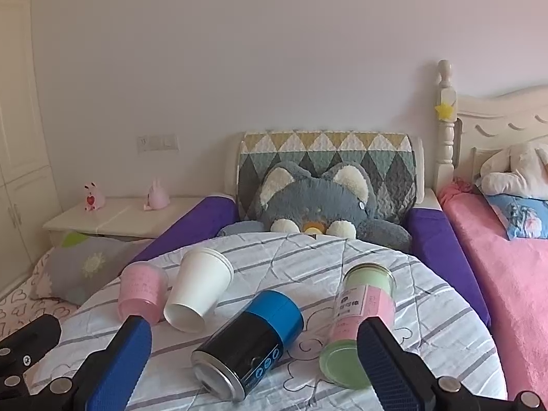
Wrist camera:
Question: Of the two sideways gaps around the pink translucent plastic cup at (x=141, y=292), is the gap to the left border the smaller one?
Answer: Yes.

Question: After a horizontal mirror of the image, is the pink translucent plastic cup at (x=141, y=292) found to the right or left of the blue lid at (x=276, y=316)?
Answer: Right.

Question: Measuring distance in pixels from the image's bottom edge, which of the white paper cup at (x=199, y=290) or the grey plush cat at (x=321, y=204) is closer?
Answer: The white paper cup.

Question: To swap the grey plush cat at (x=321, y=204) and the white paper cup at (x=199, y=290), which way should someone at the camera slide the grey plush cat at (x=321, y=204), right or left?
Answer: Left.

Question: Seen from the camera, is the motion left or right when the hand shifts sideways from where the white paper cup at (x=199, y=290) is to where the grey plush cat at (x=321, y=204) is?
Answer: Right.

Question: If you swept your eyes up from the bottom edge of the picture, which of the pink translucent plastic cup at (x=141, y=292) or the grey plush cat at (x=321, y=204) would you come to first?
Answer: The pink translucent plastic cup.

